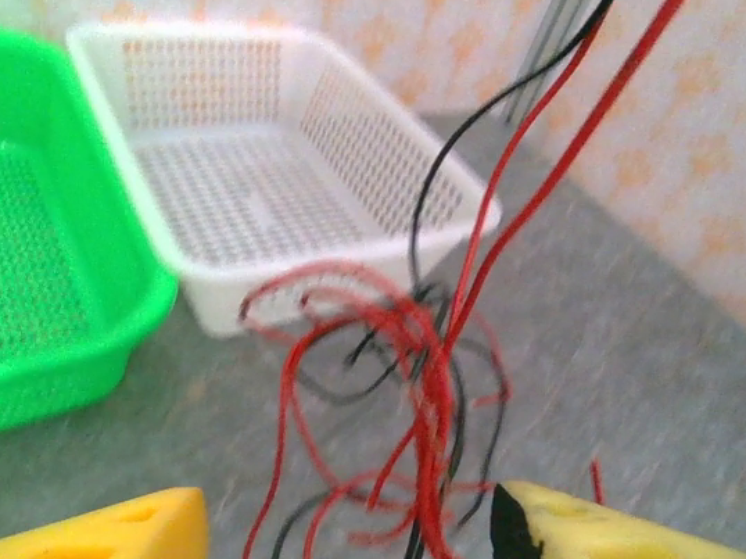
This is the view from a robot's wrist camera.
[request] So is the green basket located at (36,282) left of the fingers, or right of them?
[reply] left
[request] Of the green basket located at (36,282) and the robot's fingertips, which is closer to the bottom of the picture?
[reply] the robot's fingertips
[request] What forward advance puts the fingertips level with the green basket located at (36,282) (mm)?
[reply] 298
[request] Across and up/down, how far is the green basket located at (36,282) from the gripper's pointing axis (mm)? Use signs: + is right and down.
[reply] (-230, 84)
